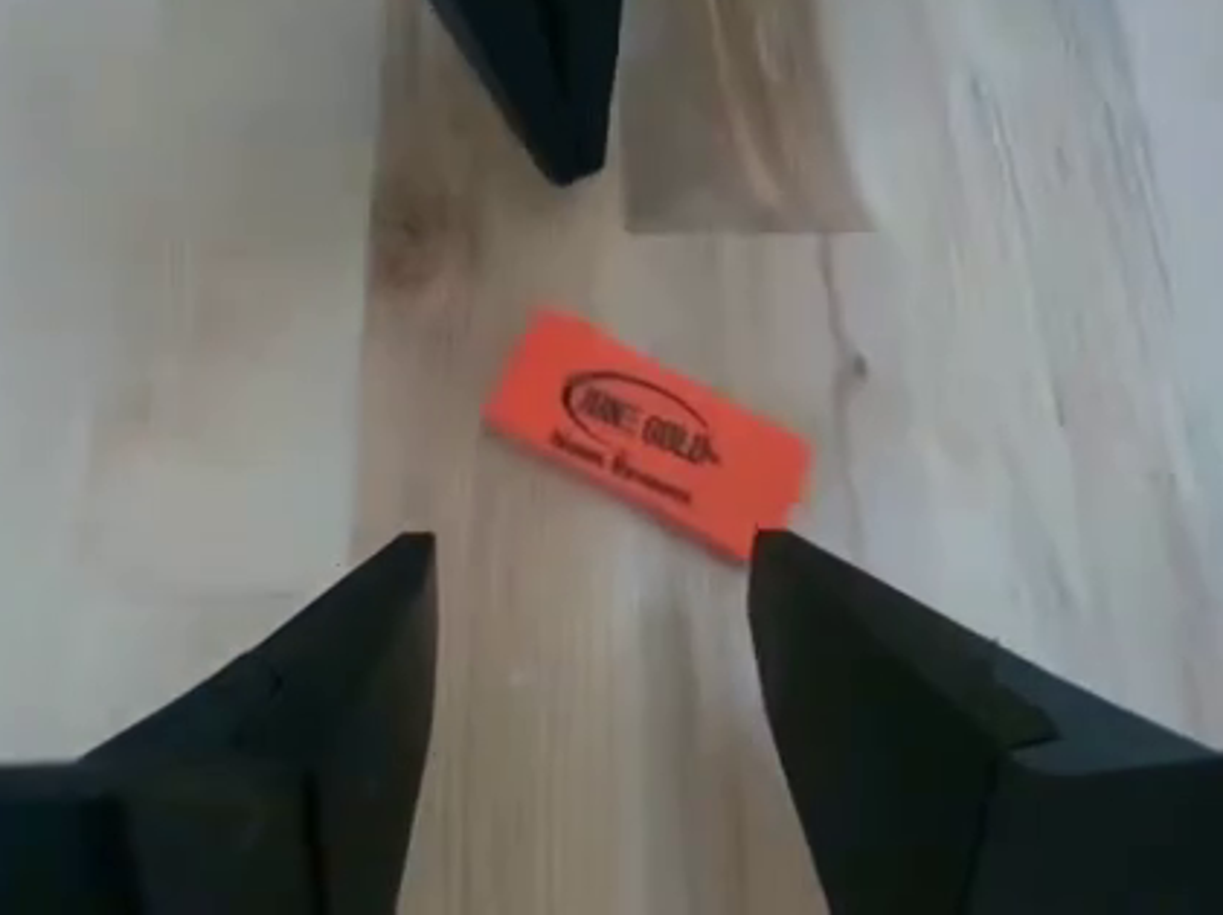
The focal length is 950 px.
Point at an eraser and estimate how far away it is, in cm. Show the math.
Position in the image: (652, 437)
Opposite edges: (507, 358), (792, 514)
Span in the image = √((792 - 507)² + (514 - 358)²) = 325 px
Real span ≈ 4.8 cm
Distance from the camera = focal length × real span / span in the image = 950 × 4.8 / 325 = 14.0 cm
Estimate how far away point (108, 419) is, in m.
0.15
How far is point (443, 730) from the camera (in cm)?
13.4
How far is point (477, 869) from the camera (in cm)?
12.8
